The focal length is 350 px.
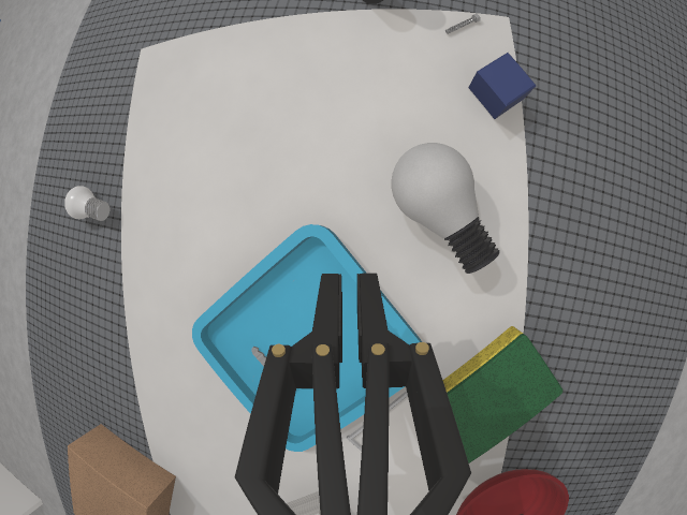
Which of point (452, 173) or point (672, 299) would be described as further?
point (672, 299)

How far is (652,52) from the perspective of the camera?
19.1 centimetres

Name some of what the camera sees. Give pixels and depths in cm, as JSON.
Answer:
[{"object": "hex key", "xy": [360, 429], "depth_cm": 23.9}, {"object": "sponge", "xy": [499, 392], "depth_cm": 20.1}, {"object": "bowl", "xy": [517, 495], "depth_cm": 22.6}, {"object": "tray", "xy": [286, 319], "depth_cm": 24.1}, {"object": "block", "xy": [501, 85], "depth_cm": 18.8}, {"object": "bolt", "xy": [464, 24], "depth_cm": 21.1}]

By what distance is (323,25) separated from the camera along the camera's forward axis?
0.750 ft

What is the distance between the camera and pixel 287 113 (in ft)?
0.77

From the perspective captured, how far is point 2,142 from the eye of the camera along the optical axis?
1.21m

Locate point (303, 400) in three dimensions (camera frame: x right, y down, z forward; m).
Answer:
(-0.030, 0.105, 0.244)

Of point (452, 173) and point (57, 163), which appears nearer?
point (452, 173)

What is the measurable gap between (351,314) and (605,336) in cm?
20.0

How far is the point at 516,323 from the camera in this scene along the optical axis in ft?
0.73

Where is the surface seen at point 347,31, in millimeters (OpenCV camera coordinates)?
(1, -170, 227)

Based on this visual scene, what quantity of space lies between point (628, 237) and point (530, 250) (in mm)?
91

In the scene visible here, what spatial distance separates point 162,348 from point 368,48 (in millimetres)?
285

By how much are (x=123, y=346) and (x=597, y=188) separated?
1.349 ft

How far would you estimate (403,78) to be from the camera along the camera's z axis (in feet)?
0.74

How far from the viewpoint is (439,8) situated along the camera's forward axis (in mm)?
217

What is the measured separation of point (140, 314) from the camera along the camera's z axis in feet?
0.86

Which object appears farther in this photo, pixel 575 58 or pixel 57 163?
pixel 57 163
